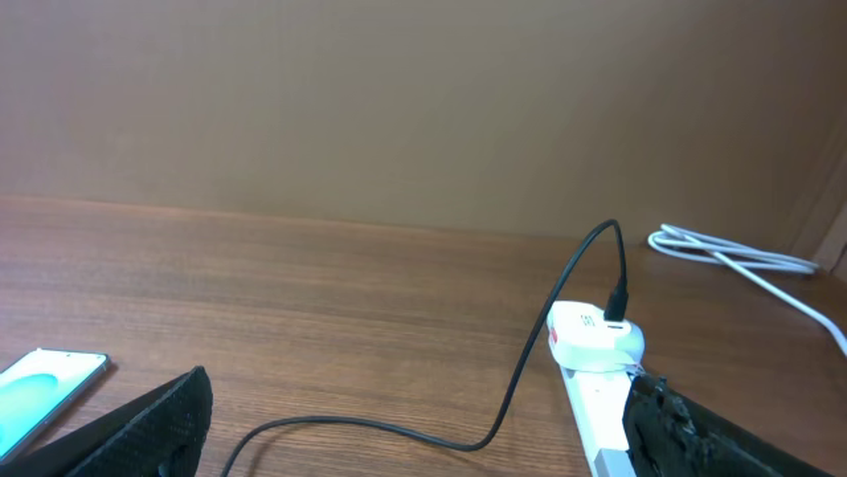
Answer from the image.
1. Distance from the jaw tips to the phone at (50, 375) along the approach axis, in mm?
Approx. 180 millimetres.
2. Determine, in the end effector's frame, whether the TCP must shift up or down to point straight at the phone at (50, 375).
The gripper should go down.
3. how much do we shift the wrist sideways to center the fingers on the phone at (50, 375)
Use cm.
It's 28.4 centimetres to the left.
